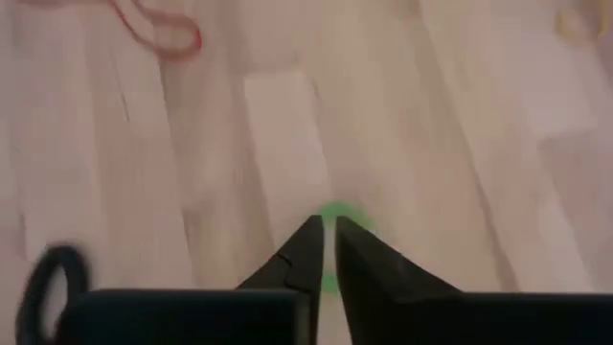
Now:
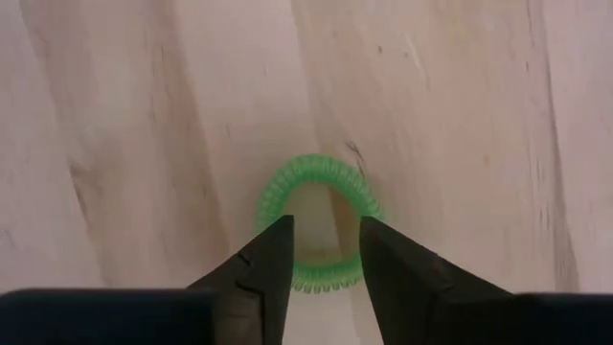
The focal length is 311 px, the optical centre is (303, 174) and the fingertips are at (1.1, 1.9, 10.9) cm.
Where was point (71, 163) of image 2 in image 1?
[182, 206]
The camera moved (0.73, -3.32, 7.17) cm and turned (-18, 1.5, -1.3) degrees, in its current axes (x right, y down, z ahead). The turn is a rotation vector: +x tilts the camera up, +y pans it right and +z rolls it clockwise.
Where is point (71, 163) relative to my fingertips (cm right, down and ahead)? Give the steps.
Match in image 1: (182, 206)
Lens distortion: small
Corrected for the turn = (182, 206) rotated by (18, -1.5, 1.3) degrees = (170, 104)
Parallax in x = 170 - 71 = 99 px
Pixels from centre = 170 - 303 = -133 px
Depth = (focal length × move right - pixels from centre × move ahead) / parallax = (311 × 0.73 - (-133) × 7.17) / 99 = (227.03 - (-953.61)) / 99 = 1180.64 / 99 = 11.9 cm
Right of the camera = (x - centre x) × depth / focal length = (71 - 303) × 11.9 / 311 = -8.9 cm
Down from the camera = (y - centre y) × depth / focal length = (163 - 174) × 11.9 / 311 = -0.4 cm
Offset = (right, down, depth) - fingertips = (-8.9, -0.4, 11.9) - (1.1, 1.9, 10.9) = (-10.0, -2.3, 1.0) cm
Would closing now pinch that exact spot? no
